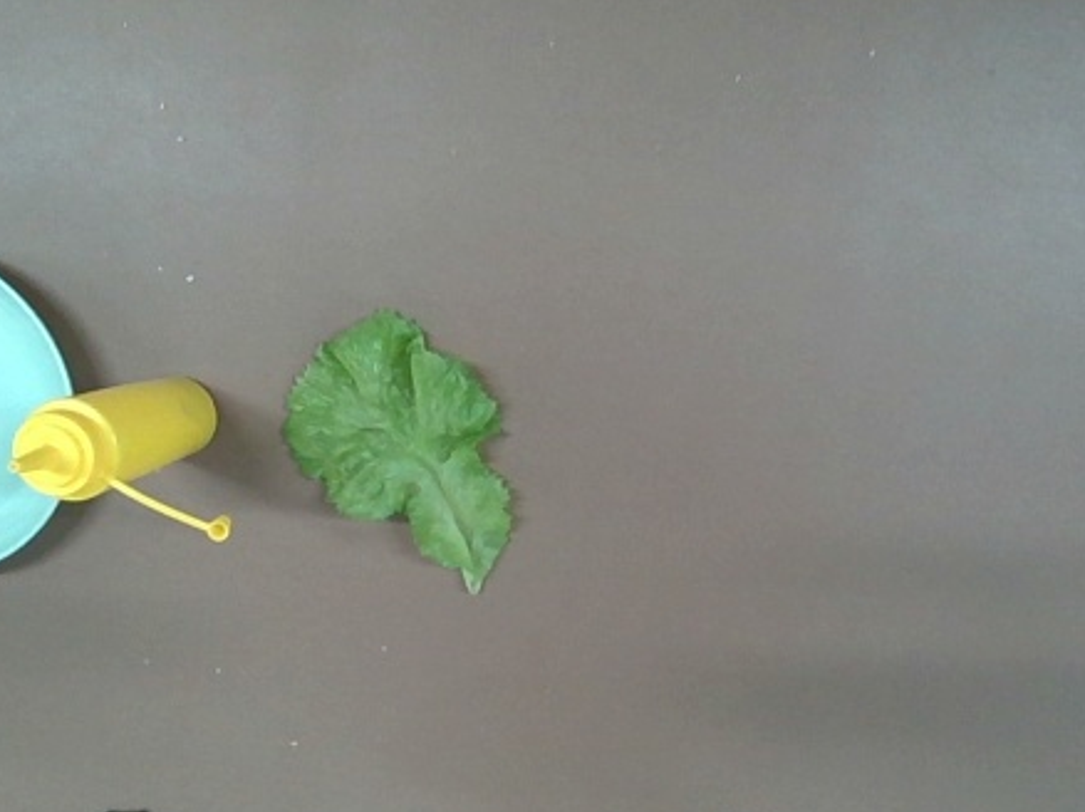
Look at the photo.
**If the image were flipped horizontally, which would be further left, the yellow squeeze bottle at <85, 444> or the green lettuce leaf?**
The green lettuce leaf.

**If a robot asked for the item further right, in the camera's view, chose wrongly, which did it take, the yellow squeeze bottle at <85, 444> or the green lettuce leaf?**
The yellow squeeze bottle.

